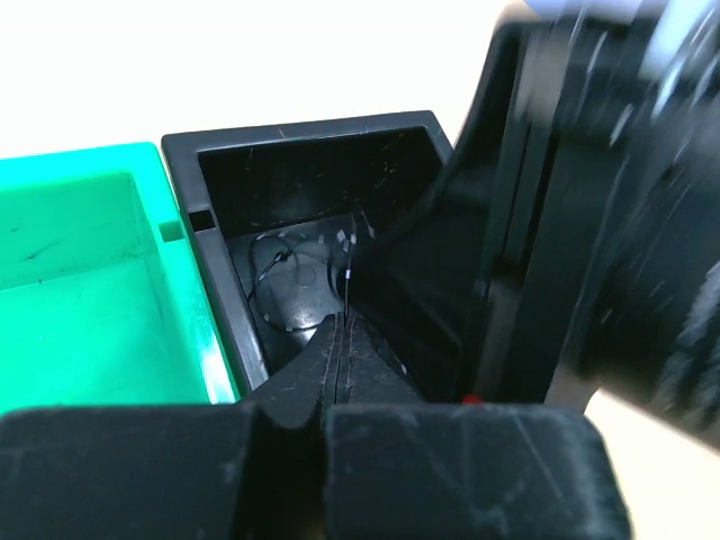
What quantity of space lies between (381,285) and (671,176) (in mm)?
96

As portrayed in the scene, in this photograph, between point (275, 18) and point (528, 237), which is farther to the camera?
point (275, 18)

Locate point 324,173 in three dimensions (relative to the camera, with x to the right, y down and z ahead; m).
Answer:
(-0.017, -0.046, 0.197)

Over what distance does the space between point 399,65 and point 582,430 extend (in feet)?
1.084

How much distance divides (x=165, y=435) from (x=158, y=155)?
0.134 metres

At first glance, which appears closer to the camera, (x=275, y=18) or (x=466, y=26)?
(x=275, y=18)

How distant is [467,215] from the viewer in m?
0.112

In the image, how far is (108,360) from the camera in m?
0.187

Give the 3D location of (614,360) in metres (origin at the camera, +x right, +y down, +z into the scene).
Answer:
(0.045, 0.015, 0.078)

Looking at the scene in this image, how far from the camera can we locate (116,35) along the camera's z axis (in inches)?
9.66

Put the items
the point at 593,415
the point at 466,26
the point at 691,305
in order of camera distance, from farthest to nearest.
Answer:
the point at 466,26 > the point at 593,415 > the point at 691,305

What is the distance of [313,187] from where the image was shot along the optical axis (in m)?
0.205

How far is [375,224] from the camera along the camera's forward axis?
0.248 meters

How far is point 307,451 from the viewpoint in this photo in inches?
1.95

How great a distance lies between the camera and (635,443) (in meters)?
0.274

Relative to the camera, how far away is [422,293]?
0.440ft

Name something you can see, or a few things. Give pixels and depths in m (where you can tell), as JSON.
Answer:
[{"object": "black wire", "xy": [279, 258]}, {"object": "black bin", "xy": [304, 135], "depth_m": 0.168}, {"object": "green bin", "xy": [90, 259], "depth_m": 0.185}]

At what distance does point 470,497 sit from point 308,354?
3.08 inches
